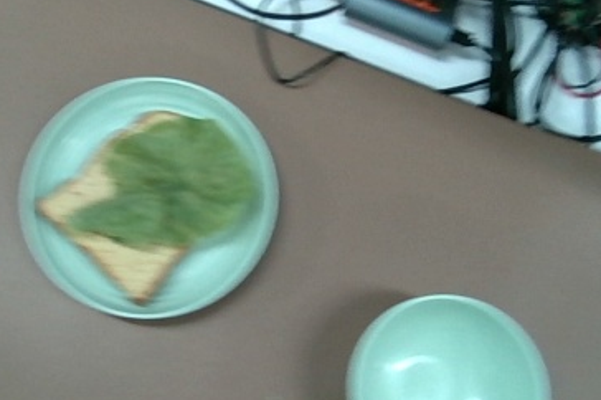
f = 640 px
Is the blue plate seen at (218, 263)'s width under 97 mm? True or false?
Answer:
False
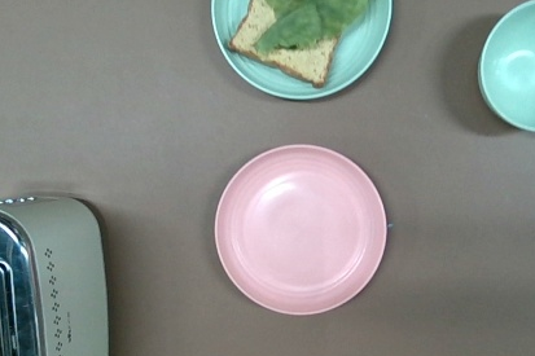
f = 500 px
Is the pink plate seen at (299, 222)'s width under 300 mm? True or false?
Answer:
True
